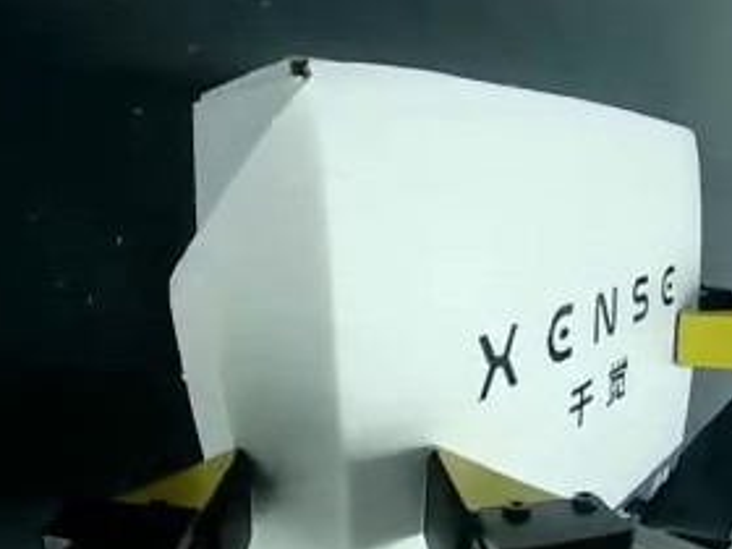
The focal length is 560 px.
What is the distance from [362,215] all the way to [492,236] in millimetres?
38

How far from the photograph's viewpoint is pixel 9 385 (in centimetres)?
9.4

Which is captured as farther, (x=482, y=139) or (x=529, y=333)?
(x=529, y=333)

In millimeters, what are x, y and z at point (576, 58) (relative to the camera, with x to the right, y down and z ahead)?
(87, -87, 201)

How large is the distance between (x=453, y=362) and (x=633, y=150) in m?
0.106

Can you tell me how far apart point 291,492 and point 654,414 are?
179mm

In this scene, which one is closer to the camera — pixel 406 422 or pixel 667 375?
pixel 406 422

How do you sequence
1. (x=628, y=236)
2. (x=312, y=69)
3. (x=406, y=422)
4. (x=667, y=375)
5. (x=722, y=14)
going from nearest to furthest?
(x=312, y=69)
(x=406, y=422)
(x=628, y=236)
(x=667, y=375)
(x=722, y=14)

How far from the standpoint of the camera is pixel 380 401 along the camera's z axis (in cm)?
10.5

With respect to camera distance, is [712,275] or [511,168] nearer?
[511,168]

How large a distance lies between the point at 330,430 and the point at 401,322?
2.5 cm

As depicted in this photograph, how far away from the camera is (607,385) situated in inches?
6.86

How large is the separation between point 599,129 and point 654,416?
0.138 m

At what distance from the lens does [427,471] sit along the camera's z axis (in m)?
0.117

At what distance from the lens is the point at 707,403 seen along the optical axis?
42.3 centimetres

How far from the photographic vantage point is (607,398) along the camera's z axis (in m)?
0.176

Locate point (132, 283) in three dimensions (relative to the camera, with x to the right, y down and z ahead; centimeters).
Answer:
(-4.9, 0.2, 10.9)

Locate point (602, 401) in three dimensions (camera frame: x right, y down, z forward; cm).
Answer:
(8.2, 4.4, 17.4)

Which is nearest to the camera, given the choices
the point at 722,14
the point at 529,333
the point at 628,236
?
the point at 529,333

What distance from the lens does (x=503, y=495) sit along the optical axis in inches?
3.59

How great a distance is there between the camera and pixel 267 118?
9.5cm

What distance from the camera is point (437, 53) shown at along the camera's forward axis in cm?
15.3

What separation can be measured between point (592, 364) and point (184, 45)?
14.6 cm
